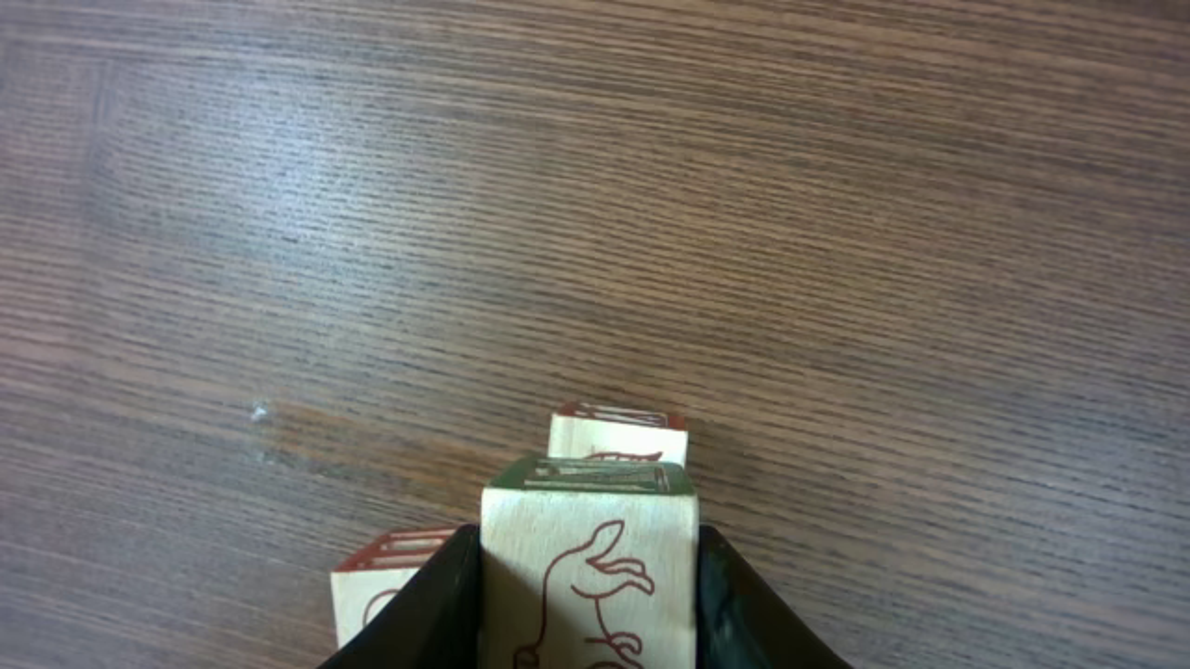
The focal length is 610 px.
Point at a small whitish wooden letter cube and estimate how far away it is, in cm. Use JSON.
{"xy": [588, 528], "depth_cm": 8.4}
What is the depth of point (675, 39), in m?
0.160
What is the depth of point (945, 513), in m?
0.152
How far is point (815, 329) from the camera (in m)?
0.156
